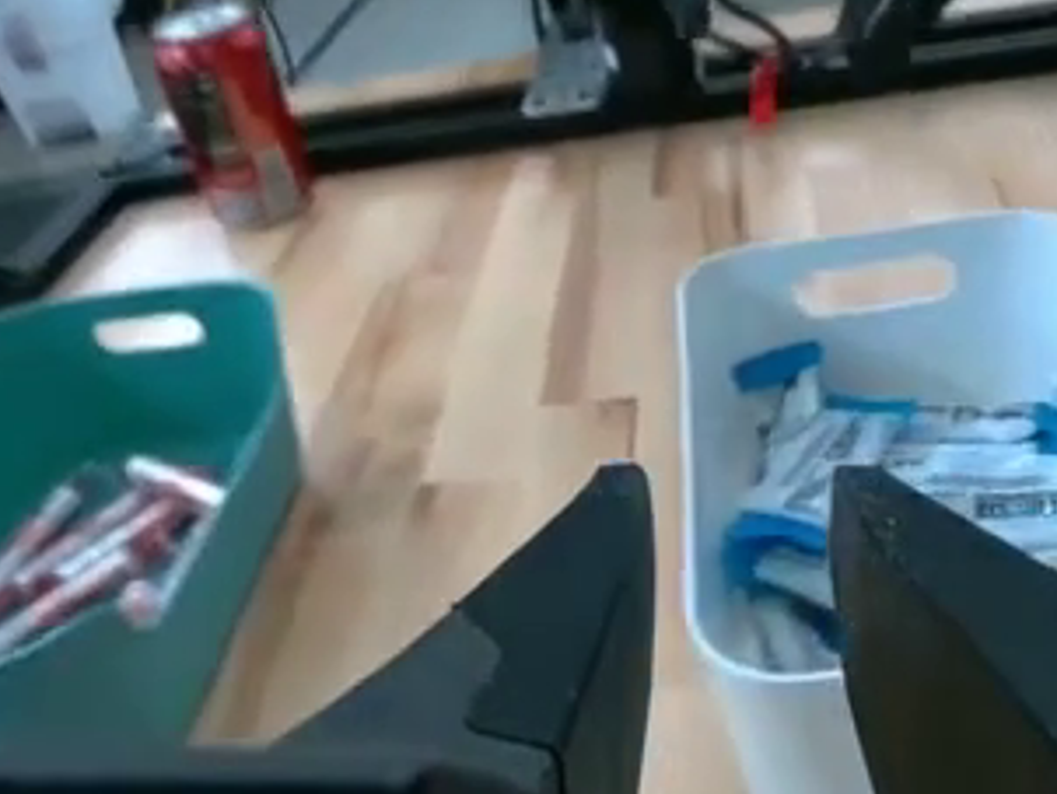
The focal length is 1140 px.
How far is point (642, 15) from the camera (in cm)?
69.3
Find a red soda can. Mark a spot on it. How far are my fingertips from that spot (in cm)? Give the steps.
Where the fingertips would meet: at (745, 513), depth ~ 11.0 cm
Red soda can: at (236, 131), depth ~ 65.8 cm
Forward = object depth - fingertip depth = 65.8 - 11.0 = 54.8 cm
Right of the fingertips ~ -24.5 cm
Down from the fingertips ~ -12.6 cm
Distance = sqrt(forward**2 + right**2 + down**2) = sqrt(54.8**2 + (-24.5)**2 + (-12.6)**2) = 61.3 cm
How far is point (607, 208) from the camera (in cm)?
63.8
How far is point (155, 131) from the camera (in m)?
0.816
